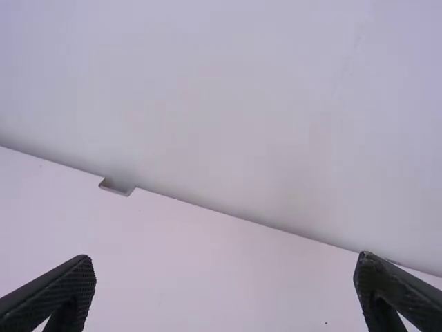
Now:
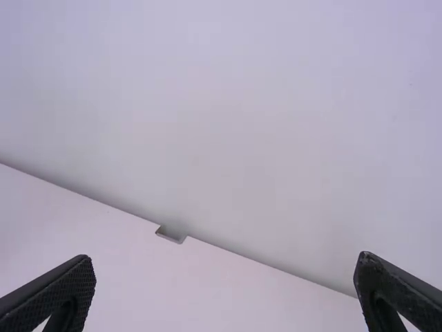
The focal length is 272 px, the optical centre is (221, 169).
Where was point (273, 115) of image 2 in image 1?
[224, 44]
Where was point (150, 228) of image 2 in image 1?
[93, 182]
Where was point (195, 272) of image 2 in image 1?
[144, 225]
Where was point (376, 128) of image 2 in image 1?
[334, 60]
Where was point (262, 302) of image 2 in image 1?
[217, 249]
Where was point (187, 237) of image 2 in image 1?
[135, 189]
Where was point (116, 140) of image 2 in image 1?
[38, 78]
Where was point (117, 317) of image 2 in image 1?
hidden
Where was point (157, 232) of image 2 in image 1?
[100, 185]
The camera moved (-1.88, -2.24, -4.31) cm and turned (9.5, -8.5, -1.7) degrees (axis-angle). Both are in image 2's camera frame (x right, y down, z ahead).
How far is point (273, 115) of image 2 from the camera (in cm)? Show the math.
In image 1: (224, 44)
Lens distortion: small
With the camera's turn undone = (224, 44) rotated by (-9.5, 8.5, 1.7) degrees = (266, 95)
Disparity in y = 95 - 115 = -20 px
Pixels from centre = 95 - 169 = -74 px
Depth = (focal length · move down - pixels from centre · move ahead) / disparity = (272 · (-2.24) - (-74) · (-4.31)) / (-20) = (-609.28 - 318.94) / (-20) = -928.22 / (-20) = 46.4 cm
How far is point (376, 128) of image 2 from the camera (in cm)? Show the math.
In image 1: (334, 60)
Lens distortion: small
With the camera's turn undone = (334, 60) rotated by (-9.5, 8.5, 1.7) degrees = (380, 107)
Disparity in y = 107 - 128 = -21 px
Pixels from centre = 107 - 169 = -62 px
Depth = (focal length · move down - pixels from centre · move ahead) / disparity = (272 · (-2.24) - (-62) · (-4.31)) / (-21) = (-609.28 - 267.22) / (-21) = -876.5 / (-21) = 41.7 cm
